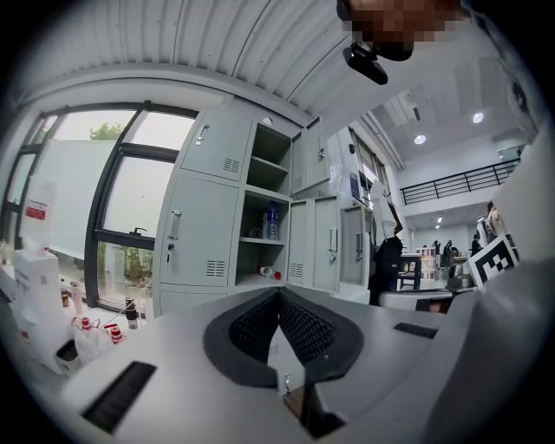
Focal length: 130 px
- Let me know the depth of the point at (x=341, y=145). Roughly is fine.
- roughly 82 in
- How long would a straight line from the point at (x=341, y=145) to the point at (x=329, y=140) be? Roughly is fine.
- roughly 15 in
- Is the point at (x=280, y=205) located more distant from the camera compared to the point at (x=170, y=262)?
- yep
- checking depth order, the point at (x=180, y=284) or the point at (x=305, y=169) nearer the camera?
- the point at (x=180, y=284)
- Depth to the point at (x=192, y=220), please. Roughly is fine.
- roughly 18 in
